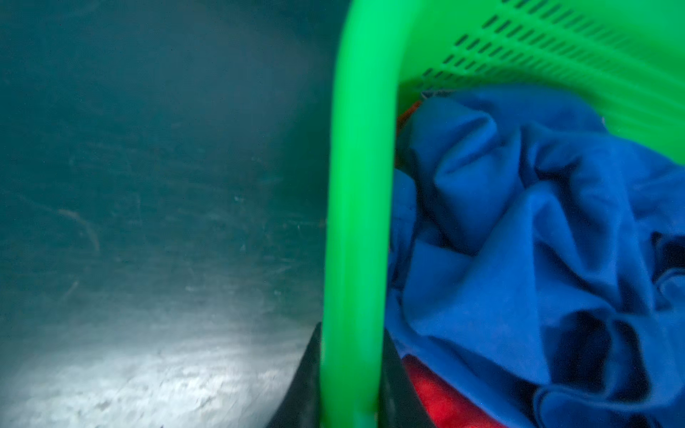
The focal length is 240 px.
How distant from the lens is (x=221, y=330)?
14.0 cm

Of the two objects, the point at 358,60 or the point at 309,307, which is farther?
the point at 309,307

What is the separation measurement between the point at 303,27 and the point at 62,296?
0.179 metres

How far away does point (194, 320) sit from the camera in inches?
5.29

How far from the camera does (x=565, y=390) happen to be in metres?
0.120

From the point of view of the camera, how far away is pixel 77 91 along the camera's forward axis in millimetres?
110

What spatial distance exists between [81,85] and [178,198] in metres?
0.061

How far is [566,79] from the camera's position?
0.469ft

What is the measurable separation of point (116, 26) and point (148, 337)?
146 millimetres

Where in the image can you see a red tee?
(437, 392)

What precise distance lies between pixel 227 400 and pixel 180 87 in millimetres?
168

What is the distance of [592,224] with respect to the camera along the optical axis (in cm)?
11.4

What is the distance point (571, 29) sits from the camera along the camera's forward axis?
110mm

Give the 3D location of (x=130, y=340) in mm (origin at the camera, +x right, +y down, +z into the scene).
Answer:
(-111, 66, 125)

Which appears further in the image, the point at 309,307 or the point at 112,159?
the point at 309,307

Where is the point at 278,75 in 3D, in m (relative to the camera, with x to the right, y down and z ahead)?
(-0.037, -0.070, 0.139)

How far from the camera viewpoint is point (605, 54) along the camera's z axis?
0.125m

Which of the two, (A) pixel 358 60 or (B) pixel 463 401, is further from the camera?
(B) pixel 463 401
